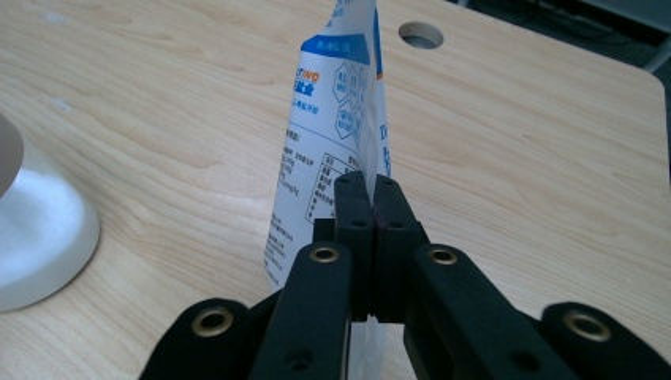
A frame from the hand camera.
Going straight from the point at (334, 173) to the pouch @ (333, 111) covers 0.9 inches.
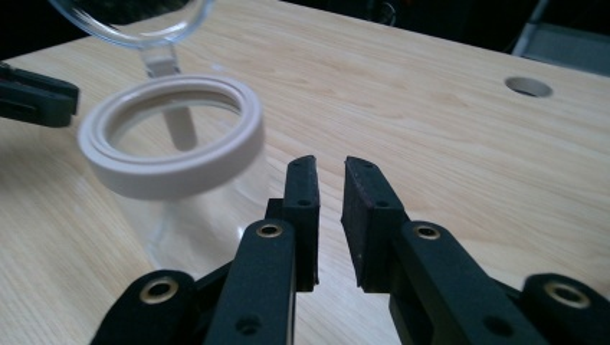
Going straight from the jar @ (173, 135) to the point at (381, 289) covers 5.9 inches.
